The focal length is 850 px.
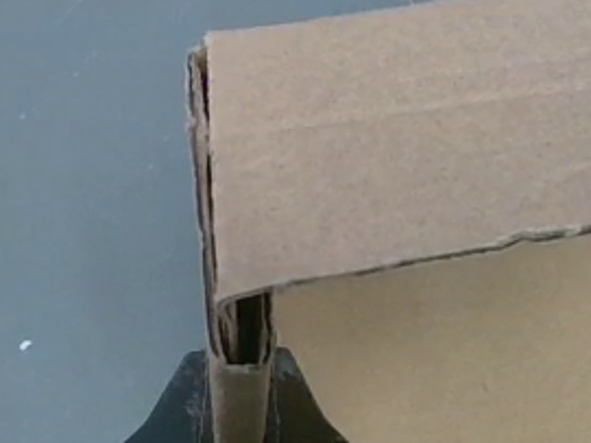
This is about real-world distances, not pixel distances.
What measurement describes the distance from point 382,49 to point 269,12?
17.4cm

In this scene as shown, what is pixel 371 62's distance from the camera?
121 mm

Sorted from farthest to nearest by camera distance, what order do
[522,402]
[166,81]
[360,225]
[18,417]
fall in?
1. [166,81]
2. [18,417]
3. [522,402]
4. [360,225]

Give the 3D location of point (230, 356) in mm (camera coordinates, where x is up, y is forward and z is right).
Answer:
(-16, 98, -8)

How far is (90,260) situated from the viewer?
0.894ft

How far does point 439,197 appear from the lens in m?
0.102

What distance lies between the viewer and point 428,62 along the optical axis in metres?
0.120

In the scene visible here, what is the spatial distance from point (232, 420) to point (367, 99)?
0.046 m

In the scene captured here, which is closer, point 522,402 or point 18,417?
point 522,402

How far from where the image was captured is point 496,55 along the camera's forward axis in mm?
119

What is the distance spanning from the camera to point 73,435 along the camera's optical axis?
259 millimetres

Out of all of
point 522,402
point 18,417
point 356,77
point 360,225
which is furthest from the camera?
point 18,417

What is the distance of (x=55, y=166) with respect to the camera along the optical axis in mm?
281

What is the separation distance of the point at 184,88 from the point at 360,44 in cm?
16.8

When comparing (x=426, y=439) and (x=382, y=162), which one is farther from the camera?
(x=426, y=439)

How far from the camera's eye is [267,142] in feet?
0.363

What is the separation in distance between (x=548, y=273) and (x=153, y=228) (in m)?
0.136

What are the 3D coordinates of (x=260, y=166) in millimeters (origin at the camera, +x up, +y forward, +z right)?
(7, 107, -5)

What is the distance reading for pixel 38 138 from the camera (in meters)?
0.284

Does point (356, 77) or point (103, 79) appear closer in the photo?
point (356, 77)

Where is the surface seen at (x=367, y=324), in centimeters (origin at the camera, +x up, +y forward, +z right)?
(-2.1, 17.8, 1.5)

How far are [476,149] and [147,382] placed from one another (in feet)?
0.586

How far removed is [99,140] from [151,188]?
25 mm
